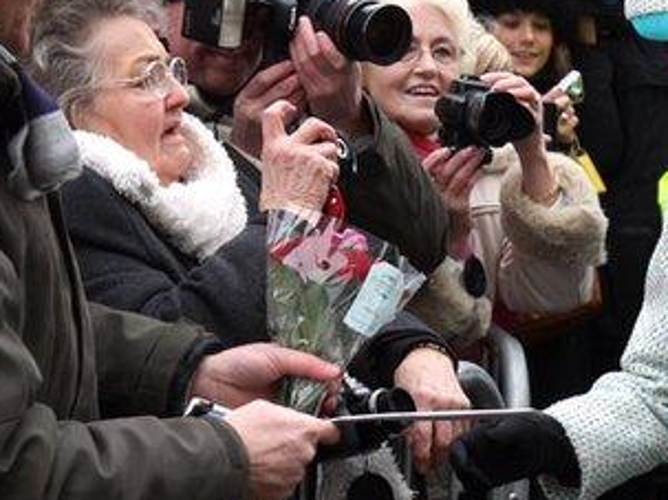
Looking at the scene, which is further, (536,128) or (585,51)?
(585,51)

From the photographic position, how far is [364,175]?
4.30m

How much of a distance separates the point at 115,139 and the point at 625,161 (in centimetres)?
304

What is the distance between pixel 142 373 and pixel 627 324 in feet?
10.7

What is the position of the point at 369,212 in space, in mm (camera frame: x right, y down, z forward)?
(73, -77, 4320)

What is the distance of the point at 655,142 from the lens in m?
6.75

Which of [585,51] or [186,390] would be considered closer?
[186,390]

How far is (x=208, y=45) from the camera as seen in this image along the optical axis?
4.35m

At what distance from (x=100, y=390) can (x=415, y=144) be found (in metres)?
1.77

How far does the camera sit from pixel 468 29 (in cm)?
531

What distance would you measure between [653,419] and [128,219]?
1.02 metres

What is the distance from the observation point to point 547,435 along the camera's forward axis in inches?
140

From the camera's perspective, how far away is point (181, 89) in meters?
4.07

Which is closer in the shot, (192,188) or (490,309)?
(192,188)

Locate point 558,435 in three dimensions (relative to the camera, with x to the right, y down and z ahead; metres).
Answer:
(0.39, 0.32, 3.58)

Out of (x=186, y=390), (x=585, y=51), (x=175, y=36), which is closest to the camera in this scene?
(x=186, y=390)

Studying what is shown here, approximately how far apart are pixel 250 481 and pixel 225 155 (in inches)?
50.5

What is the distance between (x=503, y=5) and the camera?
6.64 metres

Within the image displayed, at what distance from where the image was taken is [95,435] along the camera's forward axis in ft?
9.35

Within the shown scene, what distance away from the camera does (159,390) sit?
3.49 meters

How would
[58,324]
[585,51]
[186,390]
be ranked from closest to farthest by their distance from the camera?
[58,324]
[186,390]
[585,51]

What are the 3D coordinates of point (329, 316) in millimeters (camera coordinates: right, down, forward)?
(-8, 115, 3650)

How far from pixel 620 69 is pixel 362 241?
3.40 m
